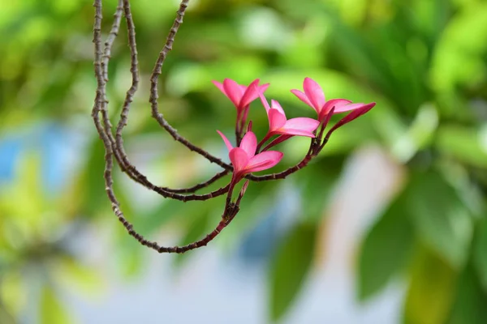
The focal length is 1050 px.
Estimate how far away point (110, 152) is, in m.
0.931
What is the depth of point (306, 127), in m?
0.895
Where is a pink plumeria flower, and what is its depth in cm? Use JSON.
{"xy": [321, 102], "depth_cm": 91.8}
